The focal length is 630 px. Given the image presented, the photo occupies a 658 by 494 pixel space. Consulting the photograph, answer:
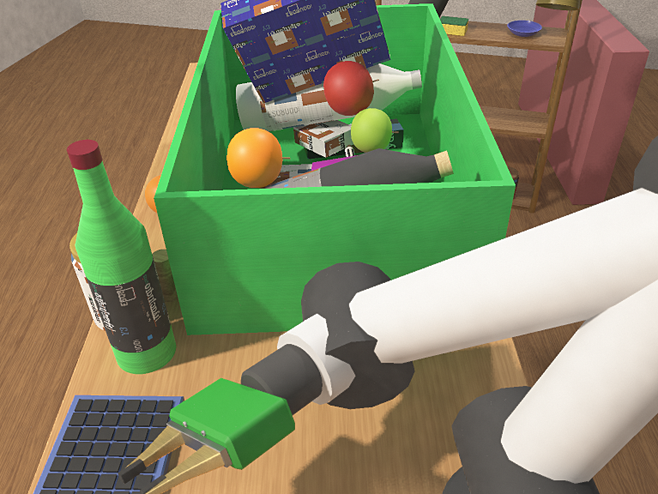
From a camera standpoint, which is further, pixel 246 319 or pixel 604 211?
pixel 246 319

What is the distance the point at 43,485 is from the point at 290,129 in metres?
0.798

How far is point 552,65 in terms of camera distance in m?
2.508

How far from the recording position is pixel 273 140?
2.622 ft

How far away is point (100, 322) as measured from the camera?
83.0 cm

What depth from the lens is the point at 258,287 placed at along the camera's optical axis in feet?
2.581

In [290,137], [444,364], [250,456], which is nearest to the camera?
[250,456]

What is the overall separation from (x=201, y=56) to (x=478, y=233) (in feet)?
1.768

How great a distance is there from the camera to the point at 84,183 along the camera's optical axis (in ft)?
2.090

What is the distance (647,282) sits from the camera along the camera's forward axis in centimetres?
40.5

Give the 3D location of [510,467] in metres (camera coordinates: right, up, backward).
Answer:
(0.146, -0.178, -0.507)

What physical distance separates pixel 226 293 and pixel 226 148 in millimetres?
455

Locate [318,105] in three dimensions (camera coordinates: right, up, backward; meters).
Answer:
(-0.017, 0.236, -1.058)

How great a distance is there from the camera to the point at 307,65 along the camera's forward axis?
1008 mm

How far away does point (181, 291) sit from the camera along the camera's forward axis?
787 millimetres

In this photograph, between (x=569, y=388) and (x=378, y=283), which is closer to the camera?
(x=569, y=388)

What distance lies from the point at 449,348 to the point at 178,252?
357 mm
